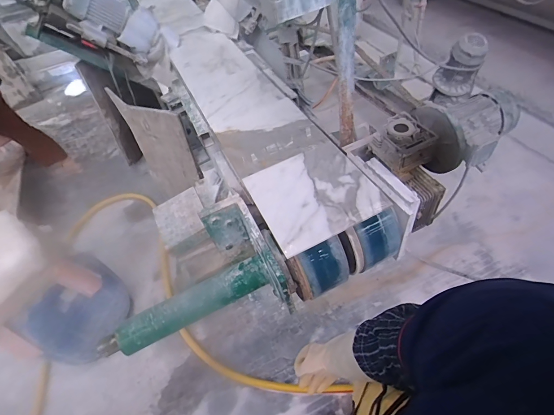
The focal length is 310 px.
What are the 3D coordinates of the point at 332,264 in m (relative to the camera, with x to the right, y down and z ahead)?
(0.142, 0.146, 0.794)

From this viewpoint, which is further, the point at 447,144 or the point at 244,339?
the point at 244,339

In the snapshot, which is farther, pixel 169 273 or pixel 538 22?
pixel 538 22

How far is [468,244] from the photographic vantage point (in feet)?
4.84

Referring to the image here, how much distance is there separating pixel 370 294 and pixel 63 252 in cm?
125.1

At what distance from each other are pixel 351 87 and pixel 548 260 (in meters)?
1.26

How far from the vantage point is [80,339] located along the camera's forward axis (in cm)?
124.1

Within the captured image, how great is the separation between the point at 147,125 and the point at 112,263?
77.8 centimetres

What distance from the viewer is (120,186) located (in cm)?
215.2

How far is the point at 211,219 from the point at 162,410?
873mm

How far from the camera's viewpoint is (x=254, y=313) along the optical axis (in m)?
1.44

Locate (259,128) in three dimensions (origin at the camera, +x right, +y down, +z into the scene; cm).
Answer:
(-5.8, -26.4, 105.1)

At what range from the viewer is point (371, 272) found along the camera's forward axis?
4.759ft

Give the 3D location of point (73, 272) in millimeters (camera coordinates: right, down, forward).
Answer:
(-752, 241, 1194)

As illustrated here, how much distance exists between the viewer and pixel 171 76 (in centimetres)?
143.4

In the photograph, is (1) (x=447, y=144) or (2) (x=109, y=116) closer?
(1) (x=447, y=144)

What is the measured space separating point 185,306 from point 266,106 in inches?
28.23

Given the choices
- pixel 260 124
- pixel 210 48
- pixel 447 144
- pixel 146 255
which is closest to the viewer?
pixel 447 144

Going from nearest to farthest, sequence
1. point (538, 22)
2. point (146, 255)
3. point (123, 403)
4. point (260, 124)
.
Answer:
point (260, 124)
point (123, 403)
point (146, 255)
point (538, 22)

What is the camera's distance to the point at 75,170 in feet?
7.08

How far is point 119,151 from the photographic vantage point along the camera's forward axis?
2.11m

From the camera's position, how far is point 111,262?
1.70 meters

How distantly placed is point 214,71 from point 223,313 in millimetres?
1061
